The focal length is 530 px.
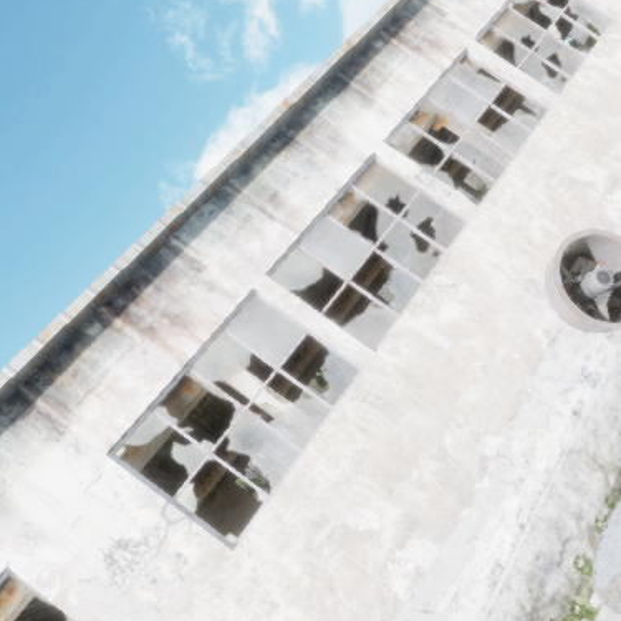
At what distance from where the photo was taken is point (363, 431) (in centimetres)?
963

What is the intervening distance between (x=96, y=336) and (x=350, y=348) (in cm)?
449

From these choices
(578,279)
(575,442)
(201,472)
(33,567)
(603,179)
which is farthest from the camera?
(201,472)

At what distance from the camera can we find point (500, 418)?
9715 millimetres

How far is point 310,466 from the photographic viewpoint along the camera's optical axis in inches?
372

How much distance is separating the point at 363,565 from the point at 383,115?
30.4 feet

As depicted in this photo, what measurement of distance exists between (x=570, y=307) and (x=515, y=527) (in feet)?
13.9

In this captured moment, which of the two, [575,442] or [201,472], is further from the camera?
[201,472]

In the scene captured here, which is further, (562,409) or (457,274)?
(457,274)

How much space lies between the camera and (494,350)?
33.3ft

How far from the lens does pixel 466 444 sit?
9557mm

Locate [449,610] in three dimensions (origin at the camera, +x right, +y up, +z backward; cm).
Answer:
(235, -499, -870)

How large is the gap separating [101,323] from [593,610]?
9692 mm

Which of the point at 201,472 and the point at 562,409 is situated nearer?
the point at 562,409

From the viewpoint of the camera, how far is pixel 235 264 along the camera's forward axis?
34.9 ft

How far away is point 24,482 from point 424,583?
668 centimetres

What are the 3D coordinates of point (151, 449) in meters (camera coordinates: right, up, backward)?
(-3.34, -3.01, -12.35)

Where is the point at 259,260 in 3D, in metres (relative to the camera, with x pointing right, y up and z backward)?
(-0.93, 0.99, -10.68)

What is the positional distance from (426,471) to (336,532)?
1.86m

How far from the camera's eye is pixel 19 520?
918cm

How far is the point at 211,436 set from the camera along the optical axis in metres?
26.0

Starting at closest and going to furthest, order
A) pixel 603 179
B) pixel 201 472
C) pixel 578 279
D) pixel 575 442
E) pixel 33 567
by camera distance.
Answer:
pixel 33 567, pixel 575 442, pixel 578 279, pixel 603 179, pixel 201 472

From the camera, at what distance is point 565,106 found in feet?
39.9
